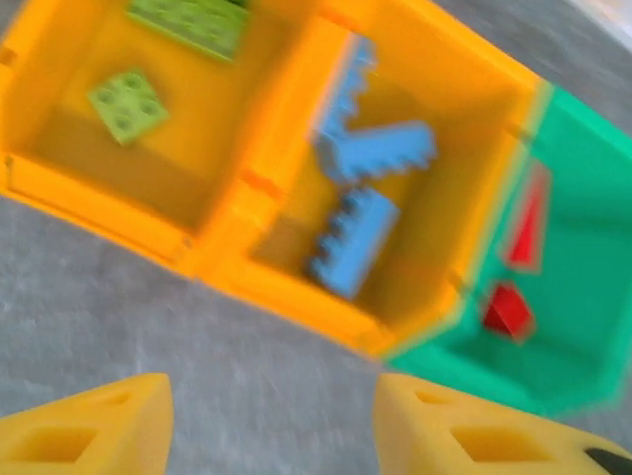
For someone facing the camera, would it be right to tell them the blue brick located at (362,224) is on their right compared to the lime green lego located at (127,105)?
No

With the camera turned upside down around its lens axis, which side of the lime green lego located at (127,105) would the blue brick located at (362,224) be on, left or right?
Left

